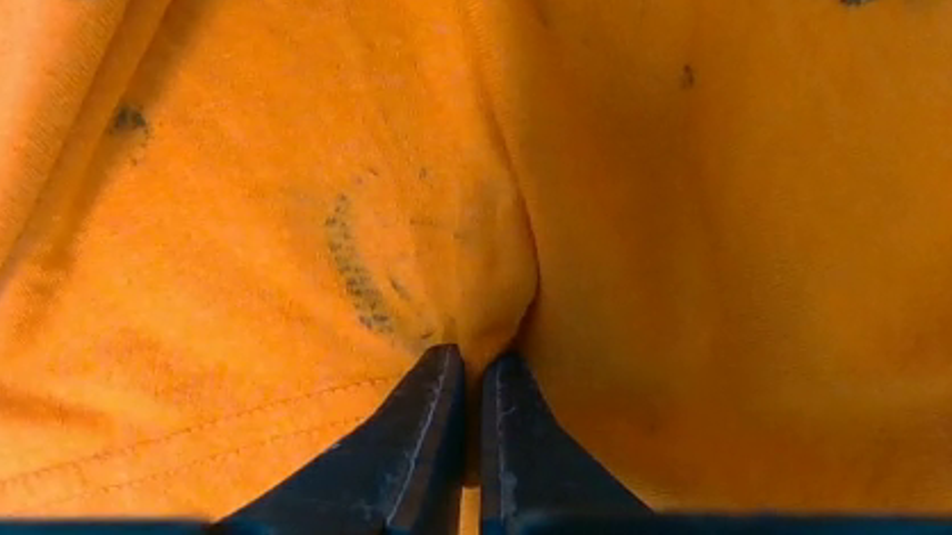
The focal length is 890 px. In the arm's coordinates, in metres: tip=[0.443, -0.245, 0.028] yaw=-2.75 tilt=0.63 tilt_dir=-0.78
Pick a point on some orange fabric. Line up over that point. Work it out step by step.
Orange fabric: pixel (770, 69)
Spot straight below the gripper: (477, 367)
Offset right in the image ≈ 0.043 m
Offset up in the image ≈ 0.052 m
Image right, in the arm's axes = (cos(yaw), sin(yaw)) = (cos(-2.75), sin(-2.75)) = (-0.924, -0.382)
Image up, in the arm's axes = (-sin(yaw), cos(yaw)) = (0.382, -0.924)
Move = offset right × image right + offset up × image up = 0.043 × (-0.924, -0.382) + 0.052 × (0.382, -0.924) = (-0.020, -0.064) m
Goal = tip + move = (0.443, -0.245) + (-0.020, -0.064) = (0.423, -0.309) m
Distance to move = √((-0.020)² + (-0.064)²) = 0.067 m
Already lined up (within 0.02 m)? 0.067 ≥ 0.02, so no
